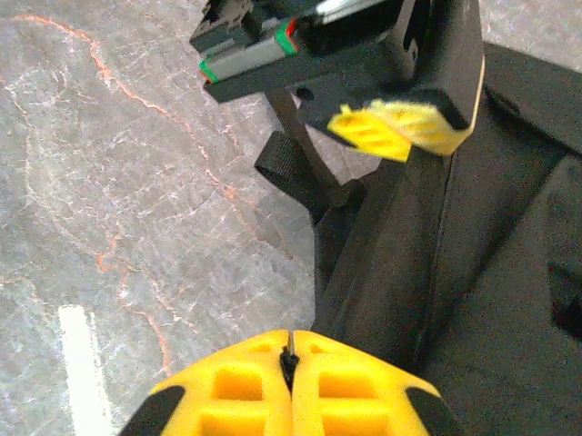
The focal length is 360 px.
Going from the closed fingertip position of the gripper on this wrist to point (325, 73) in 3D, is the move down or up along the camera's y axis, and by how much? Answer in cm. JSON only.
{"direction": "up", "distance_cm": 7.6}

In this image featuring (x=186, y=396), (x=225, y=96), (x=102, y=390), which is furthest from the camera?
(x=102, y=390)

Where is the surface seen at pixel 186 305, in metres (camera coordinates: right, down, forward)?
(-0.072, 0.061, 0.238)

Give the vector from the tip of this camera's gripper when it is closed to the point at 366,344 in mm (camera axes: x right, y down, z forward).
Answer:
(22, 6, 19)

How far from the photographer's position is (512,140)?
0.173m

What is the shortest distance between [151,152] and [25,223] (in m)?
0.100

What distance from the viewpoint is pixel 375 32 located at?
88 millimetres

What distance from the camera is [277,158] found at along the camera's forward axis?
0.751 feet

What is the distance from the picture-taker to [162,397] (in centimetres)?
6.1

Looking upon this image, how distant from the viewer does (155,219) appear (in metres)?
0.259

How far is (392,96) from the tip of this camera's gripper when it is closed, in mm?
77

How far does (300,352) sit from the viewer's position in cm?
7.7

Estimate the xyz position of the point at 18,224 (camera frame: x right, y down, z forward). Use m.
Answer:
(-0.195, 0.007, 0.249)

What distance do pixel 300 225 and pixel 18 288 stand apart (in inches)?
7.65

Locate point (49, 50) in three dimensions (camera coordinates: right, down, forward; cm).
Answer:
(-21.6, -14.5, 31.1)

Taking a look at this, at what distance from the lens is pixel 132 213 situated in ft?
0.851

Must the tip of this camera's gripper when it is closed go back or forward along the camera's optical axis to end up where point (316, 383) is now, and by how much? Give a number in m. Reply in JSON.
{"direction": "back", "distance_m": 0.027}

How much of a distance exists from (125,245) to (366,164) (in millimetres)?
195

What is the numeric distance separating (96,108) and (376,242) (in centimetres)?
27.2

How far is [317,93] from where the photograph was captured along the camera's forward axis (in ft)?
0.370

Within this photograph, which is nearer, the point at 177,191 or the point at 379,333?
the point at 379,333

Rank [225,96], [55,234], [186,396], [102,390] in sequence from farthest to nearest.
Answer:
[55,234], [102,390], [225,96], [186,396]

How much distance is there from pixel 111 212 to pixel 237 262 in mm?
100

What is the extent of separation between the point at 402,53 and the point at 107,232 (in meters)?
0.235

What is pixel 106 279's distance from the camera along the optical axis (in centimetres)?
24.0

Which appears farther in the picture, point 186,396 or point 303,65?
point 303,65
